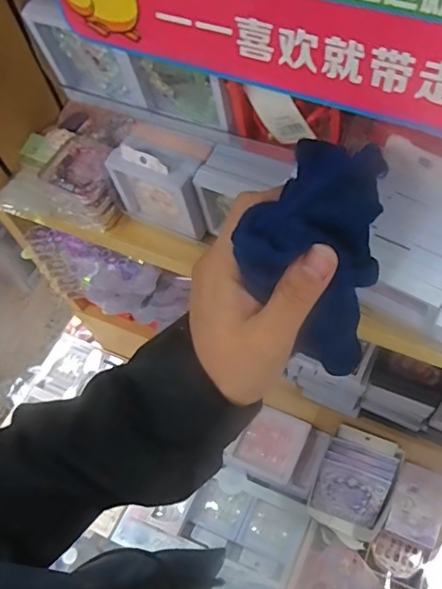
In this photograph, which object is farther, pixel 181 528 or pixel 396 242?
pixel 181 528

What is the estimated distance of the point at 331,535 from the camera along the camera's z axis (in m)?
0.757

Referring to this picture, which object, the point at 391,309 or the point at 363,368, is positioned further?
the point at 363,368

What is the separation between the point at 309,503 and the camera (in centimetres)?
79.5

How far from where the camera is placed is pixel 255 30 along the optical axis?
0.939 feet

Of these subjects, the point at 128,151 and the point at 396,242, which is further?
the point at 128,151

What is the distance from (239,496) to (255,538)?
73 mm

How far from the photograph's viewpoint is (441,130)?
10.67 inches

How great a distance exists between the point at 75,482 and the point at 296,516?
0.603m

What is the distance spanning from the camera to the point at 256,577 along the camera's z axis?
0.782m

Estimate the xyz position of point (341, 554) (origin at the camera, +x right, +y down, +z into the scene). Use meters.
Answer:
(0.189, 0.406, 0.742)

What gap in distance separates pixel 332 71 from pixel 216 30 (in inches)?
2.80

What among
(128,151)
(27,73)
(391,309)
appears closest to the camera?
(391,309)

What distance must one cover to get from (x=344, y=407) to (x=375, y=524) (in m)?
0.214

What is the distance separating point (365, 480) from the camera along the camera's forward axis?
74.6 cm

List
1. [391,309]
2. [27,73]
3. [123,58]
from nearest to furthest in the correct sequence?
1. [391,309]
2. [123,58]
3. [27,73]

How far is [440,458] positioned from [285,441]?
248 mm

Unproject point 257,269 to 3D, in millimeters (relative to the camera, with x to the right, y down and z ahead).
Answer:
(20, -12, 262)

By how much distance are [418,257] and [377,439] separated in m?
0.521

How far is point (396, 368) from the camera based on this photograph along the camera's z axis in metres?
0.625

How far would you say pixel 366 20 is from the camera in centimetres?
25.1

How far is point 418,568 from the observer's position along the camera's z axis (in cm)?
74.3

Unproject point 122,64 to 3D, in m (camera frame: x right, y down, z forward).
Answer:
(-0.080, -0.190, 0.451)
